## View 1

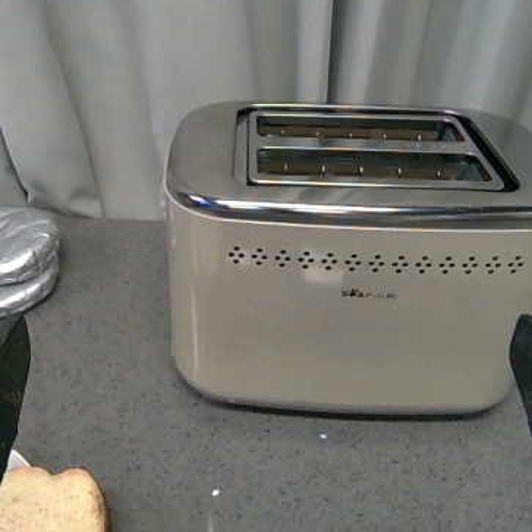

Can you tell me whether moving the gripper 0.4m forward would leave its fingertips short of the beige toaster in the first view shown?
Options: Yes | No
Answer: No
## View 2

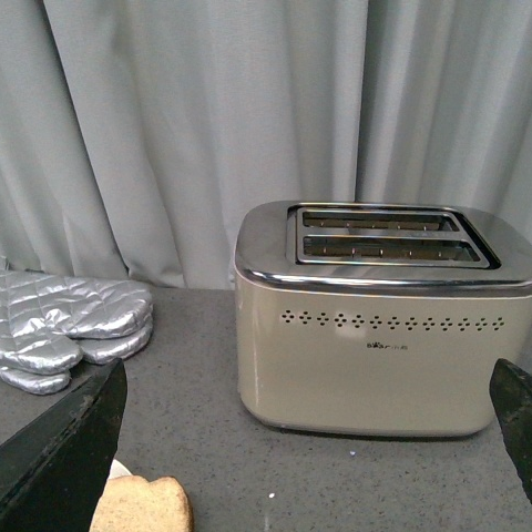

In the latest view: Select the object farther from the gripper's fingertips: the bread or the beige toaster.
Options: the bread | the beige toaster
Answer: the bread
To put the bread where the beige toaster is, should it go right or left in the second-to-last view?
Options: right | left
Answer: right
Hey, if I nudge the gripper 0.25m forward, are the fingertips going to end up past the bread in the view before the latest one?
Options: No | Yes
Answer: Yes
